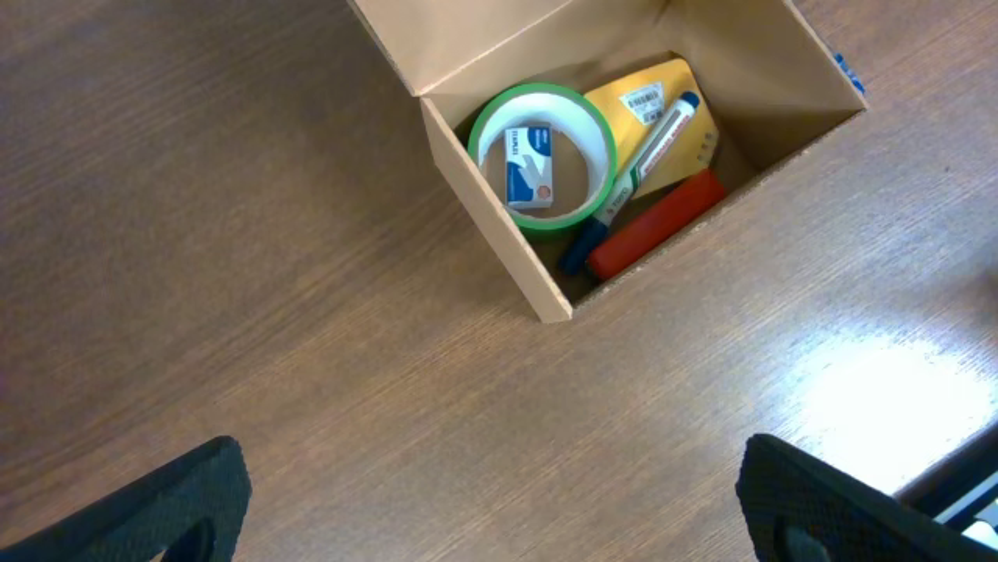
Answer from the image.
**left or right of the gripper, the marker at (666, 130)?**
right

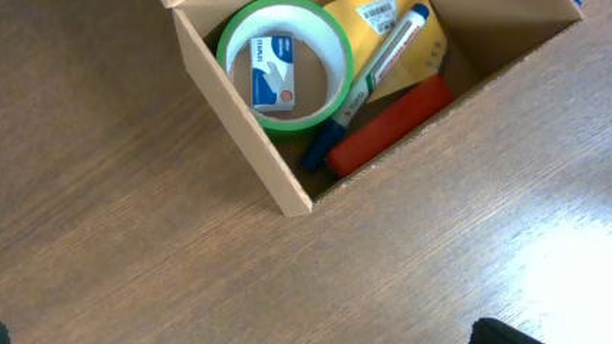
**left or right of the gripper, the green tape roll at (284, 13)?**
right

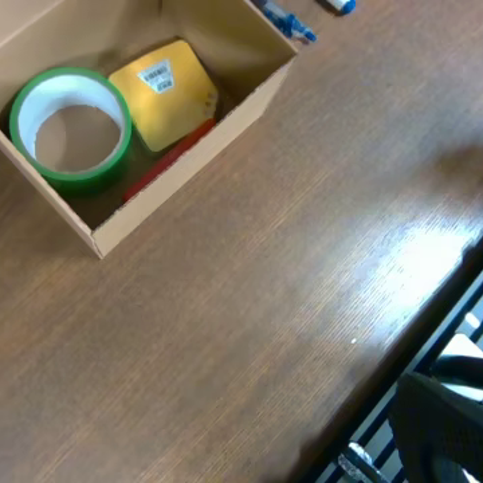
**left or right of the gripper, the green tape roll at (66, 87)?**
left

